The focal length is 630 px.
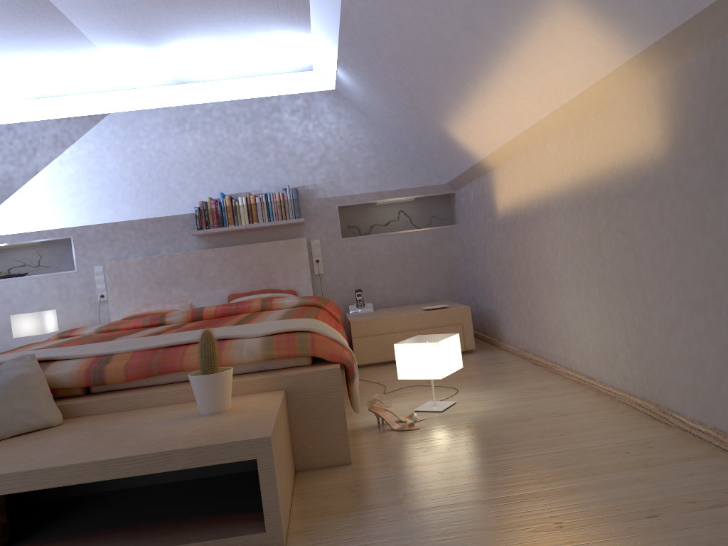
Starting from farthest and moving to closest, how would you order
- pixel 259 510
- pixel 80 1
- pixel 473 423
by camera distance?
pixel 80 1, pixel 473 423, pixel 259 510

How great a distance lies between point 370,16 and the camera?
3.46 meters

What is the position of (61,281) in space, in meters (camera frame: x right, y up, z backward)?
(-2.49, -0.07, -5.18)

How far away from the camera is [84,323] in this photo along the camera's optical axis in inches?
205

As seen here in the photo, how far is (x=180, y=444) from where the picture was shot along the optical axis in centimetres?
168

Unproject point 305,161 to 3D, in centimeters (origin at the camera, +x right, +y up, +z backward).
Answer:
(-49, 94, -531)

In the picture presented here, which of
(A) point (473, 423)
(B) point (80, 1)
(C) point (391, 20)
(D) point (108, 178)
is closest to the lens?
(A) point (473, 423)

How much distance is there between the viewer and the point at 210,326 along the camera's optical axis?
3.21 m

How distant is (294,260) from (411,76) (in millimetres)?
1972

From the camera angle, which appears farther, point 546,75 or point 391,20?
point 391,20

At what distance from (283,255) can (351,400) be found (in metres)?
2.93

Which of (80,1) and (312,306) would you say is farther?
(312,306)

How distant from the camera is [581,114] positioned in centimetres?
274

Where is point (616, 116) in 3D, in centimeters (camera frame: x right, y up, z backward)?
(98, 61, -245)

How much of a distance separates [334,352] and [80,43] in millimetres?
3052

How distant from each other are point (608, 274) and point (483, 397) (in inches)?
33.7

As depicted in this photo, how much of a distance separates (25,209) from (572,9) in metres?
4.61

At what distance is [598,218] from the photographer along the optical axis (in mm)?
2716

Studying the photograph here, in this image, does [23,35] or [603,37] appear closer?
[603,37]

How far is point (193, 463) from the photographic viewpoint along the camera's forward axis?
1640 millimetres

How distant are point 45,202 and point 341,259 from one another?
2.47 meters

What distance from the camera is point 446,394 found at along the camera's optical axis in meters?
3.24

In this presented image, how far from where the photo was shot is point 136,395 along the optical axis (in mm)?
2257
